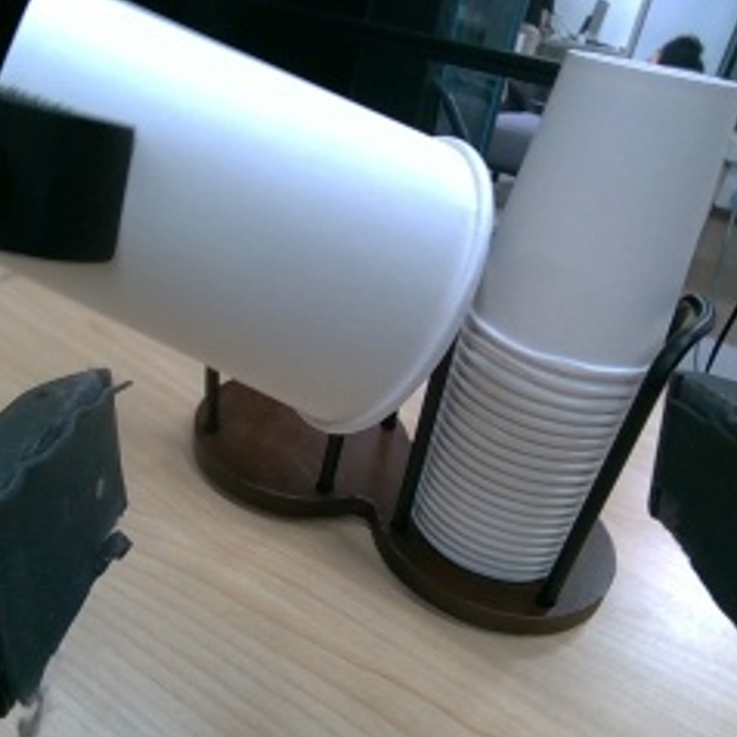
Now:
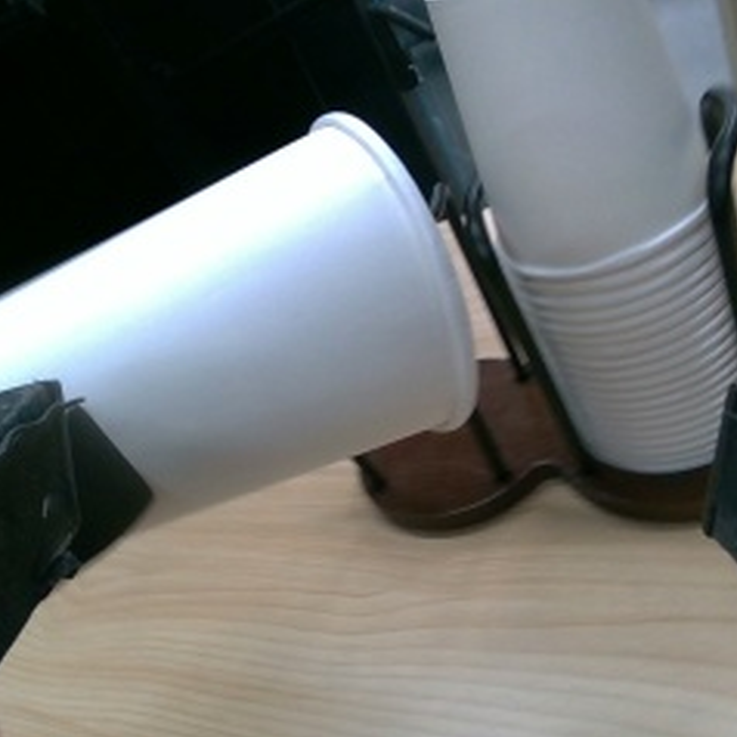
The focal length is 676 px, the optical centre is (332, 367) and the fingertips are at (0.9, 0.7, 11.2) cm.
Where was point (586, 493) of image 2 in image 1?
[382, 544]
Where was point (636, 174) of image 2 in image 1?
[615, 307]
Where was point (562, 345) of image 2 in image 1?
[457, 402]
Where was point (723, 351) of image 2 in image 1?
[574, 493]
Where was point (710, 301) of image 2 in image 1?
[595, 447]
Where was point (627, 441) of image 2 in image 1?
[447, 517]
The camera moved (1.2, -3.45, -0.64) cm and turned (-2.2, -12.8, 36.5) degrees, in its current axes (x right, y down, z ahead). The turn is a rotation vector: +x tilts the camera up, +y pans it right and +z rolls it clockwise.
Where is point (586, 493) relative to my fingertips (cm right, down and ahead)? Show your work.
In image 1: (382, 544)
Lens distortion: small
Without the rotation = (382, 544) rotated by (2.2, 12.8, -36.5) degrees = (622, 412)
Shift in y = 412 - 493 = -81 px
Pixels from centre = 412 - 367 = 45 px
Depth = (focal length × move down - pixels from centre × move ahead) / shift = (676 × (-3.45) - 45 × (-0.64)) / (-81) = (-2332.2 - (-28.8)) / (-81) = -2303.4 / (-81) = 28.4 cm
Right of the camera = (x - centre x) × depth / focal length = (586 - 332) × 28.4 / 676 = 10.7 cm
Down from the camera = (y - centre y) × depth / focal length = (493 - 367) × 28.4 / 676 = 5.3 cm
From the fingertips = (right, down, depth) - fingertips = (10.7, 5.3, 28.4) - (0.9, 0.7, 11.2) = (9.8, 4.6, 17.2) cm
Between the fingers? no
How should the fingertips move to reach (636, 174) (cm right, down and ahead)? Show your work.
In image 1: (615, 307)
Lens distortion: small
Without the rotation = (615, 307) rotated by (2.2, 12.8, -36.5) degrees = (690, 46)
Shift in y = 46 - 174 = -128 px
Pixels from centre = 46 - 367 = -321 px
Depth = (focal length × move down - pixels from centre × move ahead) / shift = (676 × (-3.45) - (-321) × (-0.64)) / (-128) = (-2332.2 - 205.44) / (-128) = -2537.64 / (-128) = 19.8 cm
Right of the camera = (x - centre x) × depth / focal length = (636 - 332) × 19.8 / 676 = 8.9 cm
Down from the camera = (y - centre y) × depth / focal length = (174 - 367) × 19.8 / 676 = -5.7 cm
From the fingertips = (right, down, depth) - fingertips = (8.9, -5.7, 19.8) - (0.9, 0.7, 11.2) = (8.0, -6.4, 8.6) cm
Between the fingers? no
